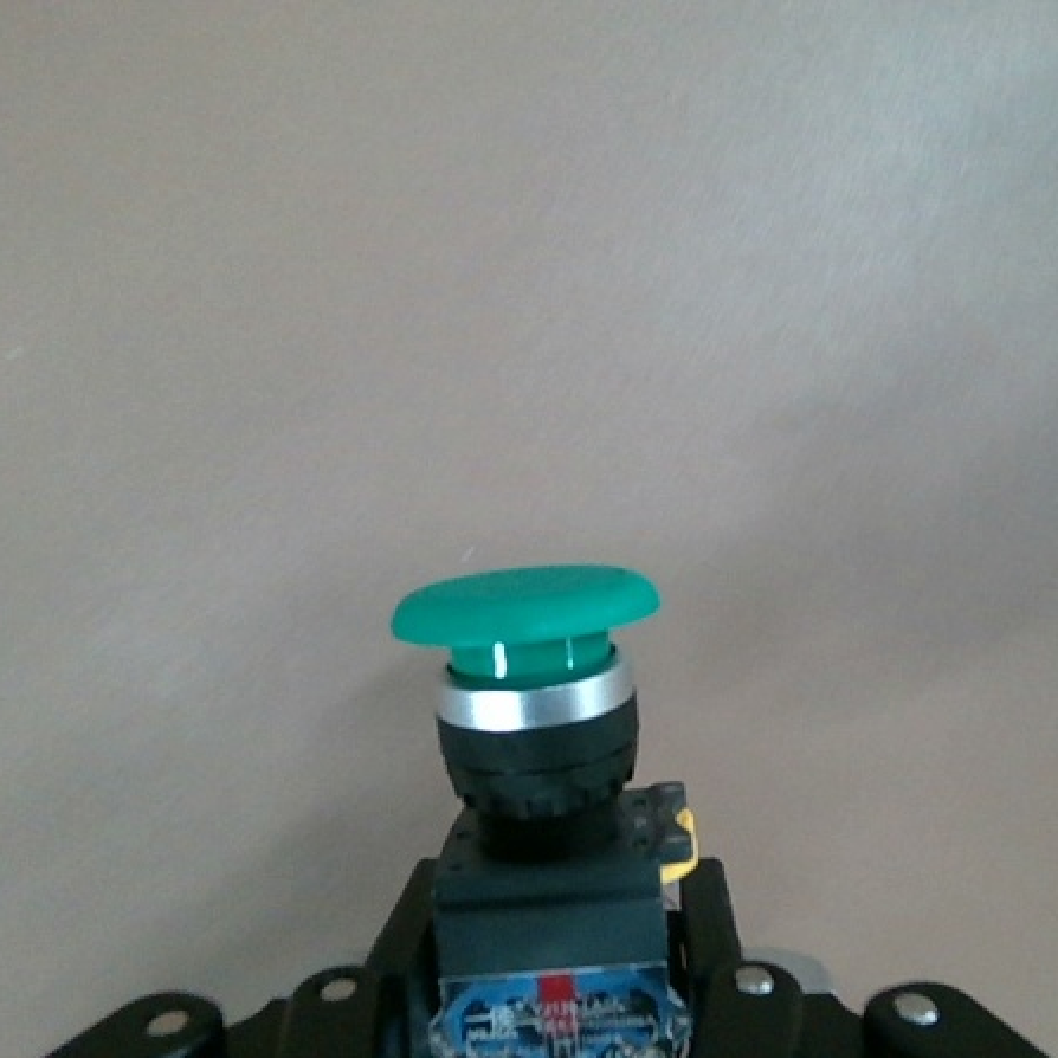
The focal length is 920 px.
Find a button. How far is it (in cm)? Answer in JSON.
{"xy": [524, 609], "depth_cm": 12.5}
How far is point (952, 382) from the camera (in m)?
0.236
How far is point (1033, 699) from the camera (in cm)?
24.9
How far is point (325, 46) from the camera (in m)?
0.225
